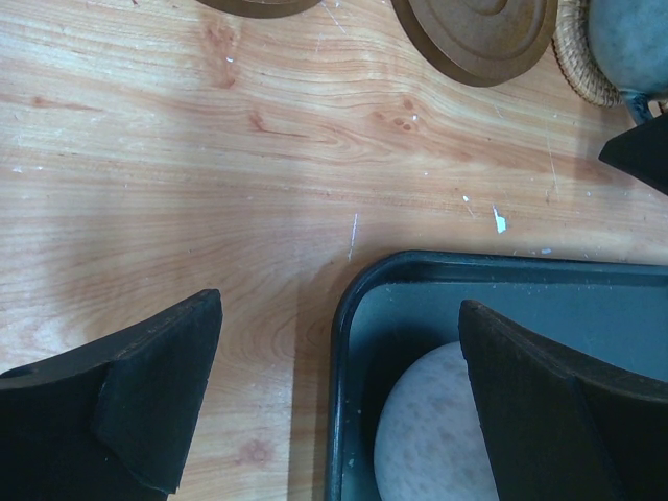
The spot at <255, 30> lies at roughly 0.170 meters from the camera.
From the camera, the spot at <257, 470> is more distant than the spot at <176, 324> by 0.065 meters.
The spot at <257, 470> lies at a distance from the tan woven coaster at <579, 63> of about 0.288 meters.
